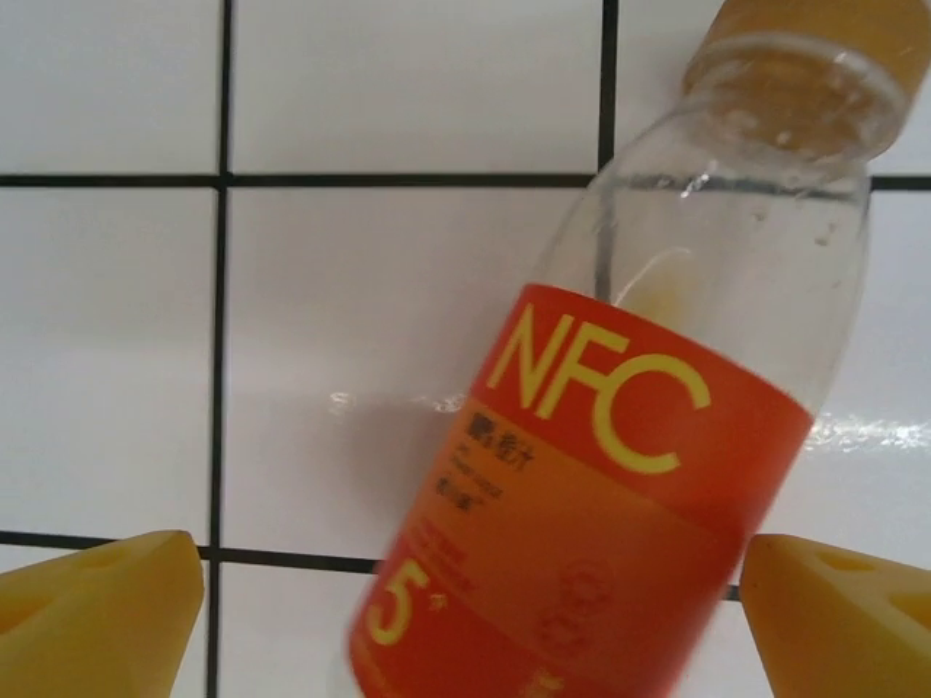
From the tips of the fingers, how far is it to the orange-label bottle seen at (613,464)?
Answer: Around 29mm.
